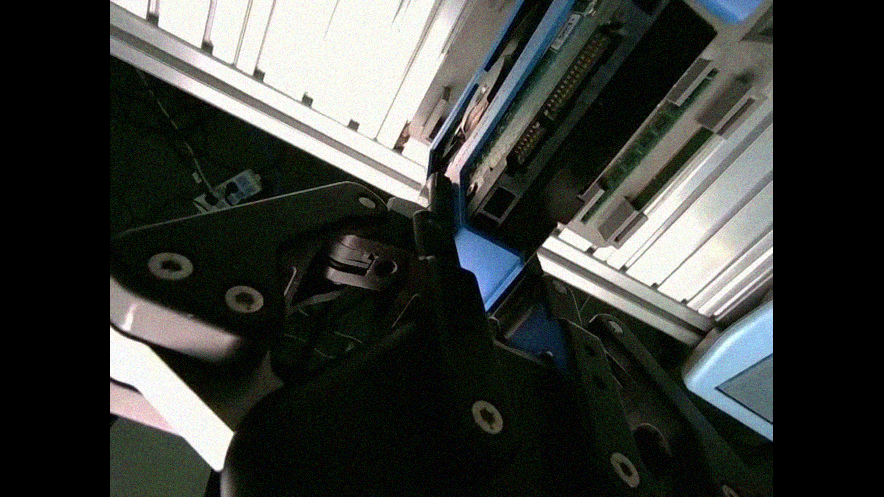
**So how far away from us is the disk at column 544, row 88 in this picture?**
Around 121 mm.

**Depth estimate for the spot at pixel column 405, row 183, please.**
It's roughly 356 mm from the lens.

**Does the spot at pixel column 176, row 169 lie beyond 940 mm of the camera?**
Yes.

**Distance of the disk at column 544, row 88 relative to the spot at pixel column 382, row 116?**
approx 227 mm

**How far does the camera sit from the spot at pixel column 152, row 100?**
Its depth is about 1161 mm.

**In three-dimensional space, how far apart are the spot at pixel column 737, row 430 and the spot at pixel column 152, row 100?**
approx 2581 mm

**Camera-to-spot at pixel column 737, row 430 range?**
That's 1820 mm.

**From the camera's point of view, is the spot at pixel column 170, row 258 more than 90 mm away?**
No.

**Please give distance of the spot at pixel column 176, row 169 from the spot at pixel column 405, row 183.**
approx 1216 mm

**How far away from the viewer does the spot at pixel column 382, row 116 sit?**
Somewhere near 327 mm.

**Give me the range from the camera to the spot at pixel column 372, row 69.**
The depth is 309 mm.

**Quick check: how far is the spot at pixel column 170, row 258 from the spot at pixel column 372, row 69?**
Roughly 276 mm in a straight line.

